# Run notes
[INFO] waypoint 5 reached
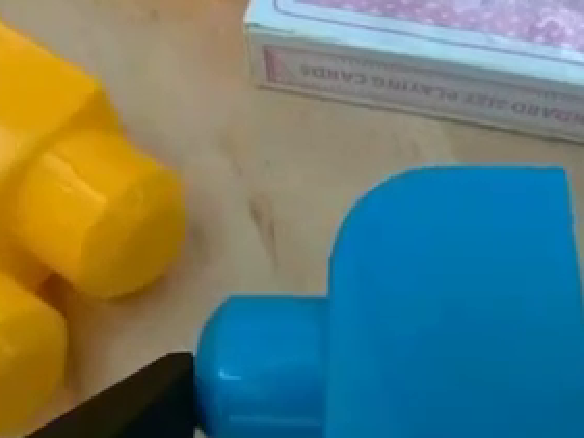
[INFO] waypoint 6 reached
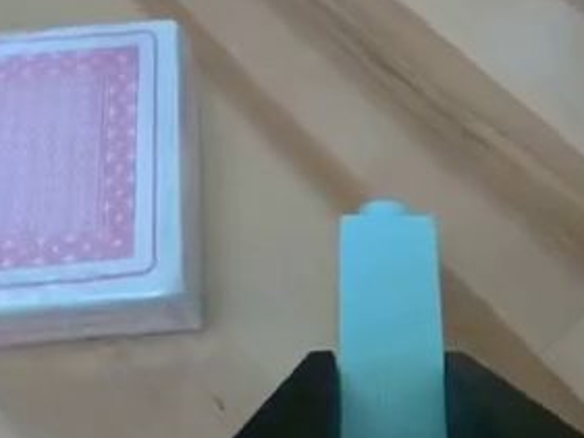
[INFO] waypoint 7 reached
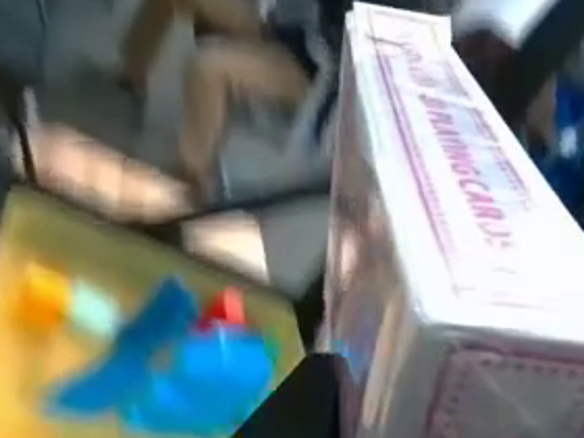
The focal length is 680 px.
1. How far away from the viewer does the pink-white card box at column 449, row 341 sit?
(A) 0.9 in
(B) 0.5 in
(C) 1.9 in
(C) 1.9 in
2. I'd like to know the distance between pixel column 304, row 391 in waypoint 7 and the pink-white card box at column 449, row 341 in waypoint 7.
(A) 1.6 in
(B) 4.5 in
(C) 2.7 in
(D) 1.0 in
(A) 1.6 in
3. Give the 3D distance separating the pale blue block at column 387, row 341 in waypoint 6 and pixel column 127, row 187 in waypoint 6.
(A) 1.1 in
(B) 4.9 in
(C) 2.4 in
(C) 2.4 in
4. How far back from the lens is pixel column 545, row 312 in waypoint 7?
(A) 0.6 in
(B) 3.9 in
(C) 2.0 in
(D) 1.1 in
(C) 2.0 in
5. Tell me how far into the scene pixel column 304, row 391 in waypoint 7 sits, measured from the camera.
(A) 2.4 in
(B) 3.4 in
(B) 3.4 in
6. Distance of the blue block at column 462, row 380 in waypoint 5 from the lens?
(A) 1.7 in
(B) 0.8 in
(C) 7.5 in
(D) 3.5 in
(D) 3.5 in
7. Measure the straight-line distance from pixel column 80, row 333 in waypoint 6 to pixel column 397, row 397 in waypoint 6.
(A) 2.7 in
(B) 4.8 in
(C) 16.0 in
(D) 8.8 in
(A) 2.7 in
